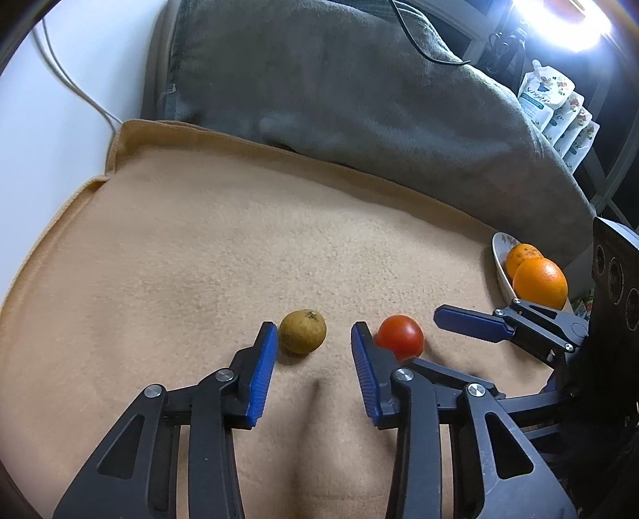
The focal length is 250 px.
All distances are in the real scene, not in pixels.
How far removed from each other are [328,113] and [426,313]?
0.651 ft

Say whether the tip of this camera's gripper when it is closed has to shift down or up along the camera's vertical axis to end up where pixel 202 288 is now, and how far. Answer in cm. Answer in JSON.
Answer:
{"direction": "up", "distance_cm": 2.1}

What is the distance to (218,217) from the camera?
17.2 cm

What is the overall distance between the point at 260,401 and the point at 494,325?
0.478ft

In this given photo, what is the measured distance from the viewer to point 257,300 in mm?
145

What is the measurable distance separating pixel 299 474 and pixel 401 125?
278 millimetres

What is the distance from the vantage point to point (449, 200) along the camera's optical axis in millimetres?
262

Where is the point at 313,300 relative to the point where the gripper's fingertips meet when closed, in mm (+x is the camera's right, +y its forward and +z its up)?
(-1, 27, 12)

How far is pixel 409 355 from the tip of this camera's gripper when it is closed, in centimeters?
6.0

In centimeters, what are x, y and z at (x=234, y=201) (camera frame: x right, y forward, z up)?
(-6.6, 18.7, 5.2)

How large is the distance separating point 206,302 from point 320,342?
0.228ft

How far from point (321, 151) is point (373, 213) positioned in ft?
0.268

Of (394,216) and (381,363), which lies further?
(394,216)

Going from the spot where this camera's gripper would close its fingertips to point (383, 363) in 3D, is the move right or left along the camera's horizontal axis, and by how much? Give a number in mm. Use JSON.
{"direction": "right", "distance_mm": 26}

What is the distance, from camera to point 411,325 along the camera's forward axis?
13.9cm

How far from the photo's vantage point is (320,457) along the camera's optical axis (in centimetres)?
9.8

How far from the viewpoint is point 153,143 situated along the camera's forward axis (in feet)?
0.594

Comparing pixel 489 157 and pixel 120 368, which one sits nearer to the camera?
pixel 120 368

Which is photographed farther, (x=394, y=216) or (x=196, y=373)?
(x=394, y=216)

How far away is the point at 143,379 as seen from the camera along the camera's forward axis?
9.3cm

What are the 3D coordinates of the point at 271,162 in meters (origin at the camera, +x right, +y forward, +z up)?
(-0.043, 0.225, 0.101)

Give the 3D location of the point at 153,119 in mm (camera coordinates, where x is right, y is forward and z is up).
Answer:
(-170, 183, 155)

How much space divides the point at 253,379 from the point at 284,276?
3.61 inches

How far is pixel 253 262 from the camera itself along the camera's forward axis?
0.523 feet

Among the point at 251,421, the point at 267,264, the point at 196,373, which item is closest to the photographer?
the point at 251,421

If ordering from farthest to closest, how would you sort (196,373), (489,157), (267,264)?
(489,157), (267,264), (196,373)

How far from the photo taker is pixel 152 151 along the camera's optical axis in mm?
184
